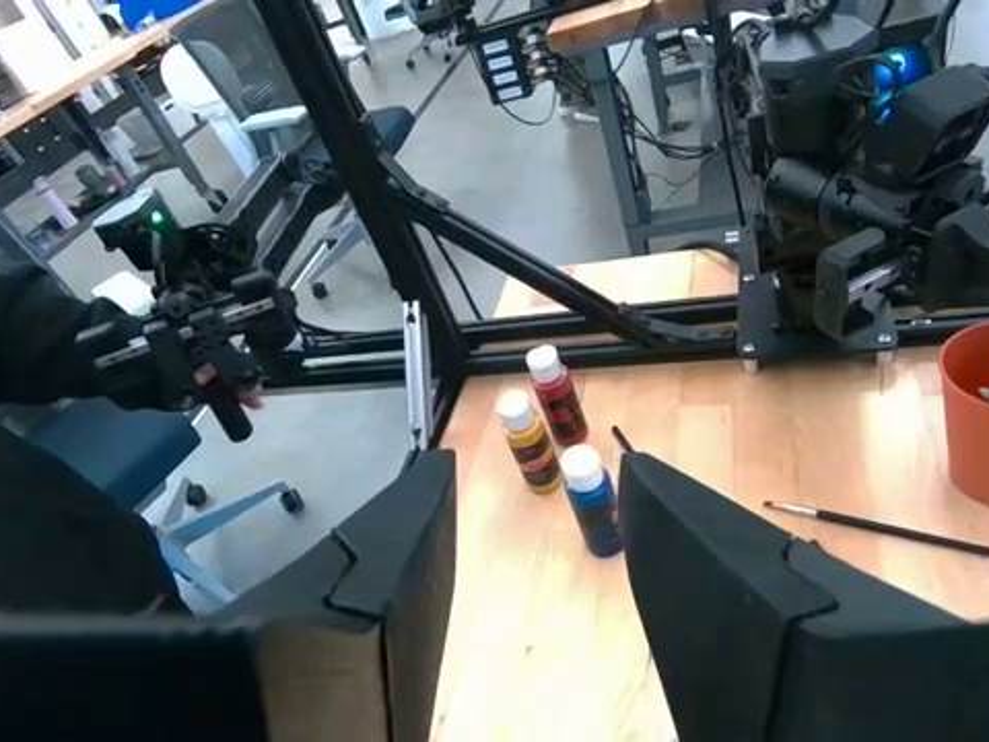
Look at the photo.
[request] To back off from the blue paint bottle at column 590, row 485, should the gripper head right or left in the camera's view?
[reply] left
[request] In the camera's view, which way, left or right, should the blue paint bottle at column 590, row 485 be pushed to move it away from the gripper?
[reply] right
